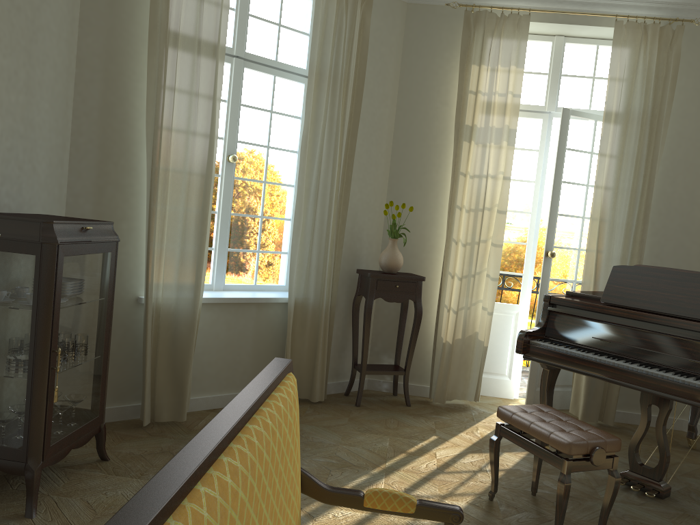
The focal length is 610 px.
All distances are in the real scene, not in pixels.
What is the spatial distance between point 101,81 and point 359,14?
210cm

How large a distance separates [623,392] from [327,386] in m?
2.61

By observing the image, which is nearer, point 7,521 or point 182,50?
point 7,521

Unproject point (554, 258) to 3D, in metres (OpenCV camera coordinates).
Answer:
(1.82, -0.03, 5.41)

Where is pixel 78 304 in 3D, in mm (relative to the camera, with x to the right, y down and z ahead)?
(-1362, 211, 3038)

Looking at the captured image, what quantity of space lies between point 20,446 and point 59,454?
0.23 m

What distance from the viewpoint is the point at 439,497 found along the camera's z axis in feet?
11.4

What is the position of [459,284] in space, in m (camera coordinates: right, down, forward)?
(0.94, 0.19, 5.24)

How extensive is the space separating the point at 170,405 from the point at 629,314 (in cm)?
306

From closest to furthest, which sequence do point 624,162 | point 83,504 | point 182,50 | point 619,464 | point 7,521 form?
point 7,521
point 83,504
point 182,50
point 619,464
point 624,162

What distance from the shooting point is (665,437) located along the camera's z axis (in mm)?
3827

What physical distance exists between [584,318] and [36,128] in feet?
11.6

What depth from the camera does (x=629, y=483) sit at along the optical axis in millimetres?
3935

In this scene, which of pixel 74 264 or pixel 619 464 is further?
pixel 619 464

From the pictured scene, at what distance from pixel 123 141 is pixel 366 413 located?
274 cm

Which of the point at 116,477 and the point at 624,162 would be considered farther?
the point at 624,162

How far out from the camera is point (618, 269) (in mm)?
3978

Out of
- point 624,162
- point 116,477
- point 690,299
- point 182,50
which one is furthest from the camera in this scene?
point 624,162

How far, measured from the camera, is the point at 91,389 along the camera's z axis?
327 centimetres

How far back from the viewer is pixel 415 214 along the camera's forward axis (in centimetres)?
546

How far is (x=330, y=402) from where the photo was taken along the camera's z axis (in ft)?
16.7

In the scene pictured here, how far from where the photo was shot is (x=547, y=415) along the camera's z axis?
11.1 feet

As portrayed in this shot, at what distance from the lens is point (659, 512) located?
3.59 meters
